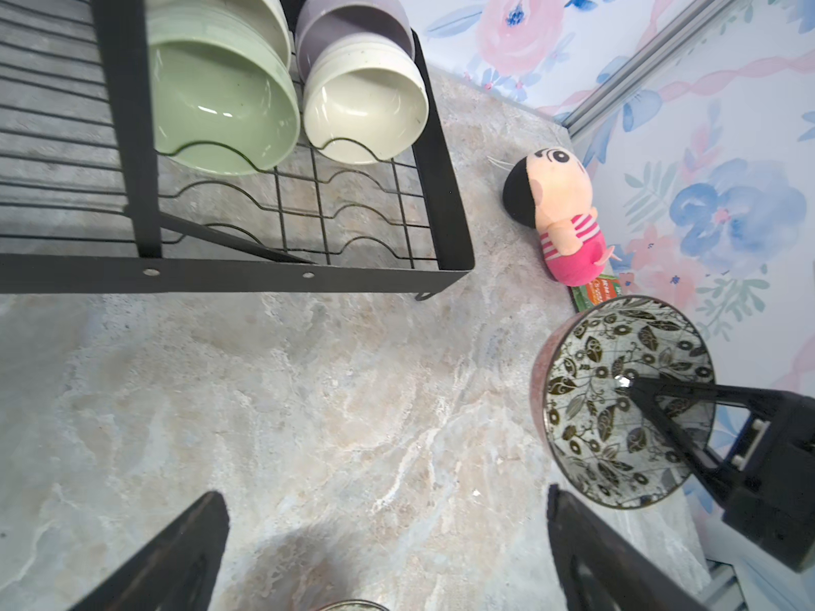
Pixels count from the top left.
Input: Is less or more of the dish rack at column 48, row 202 found on the photo's left half than on its right half?
Output: more
Input: To slide the dish rack at column 48, row 202 away from the centre of the photo, which side of it should I push, left or right?
Output: right
Input: Which half of the photo could you skip when looking for the patterned bowl at column 632, row 338, left or right?
Output: left
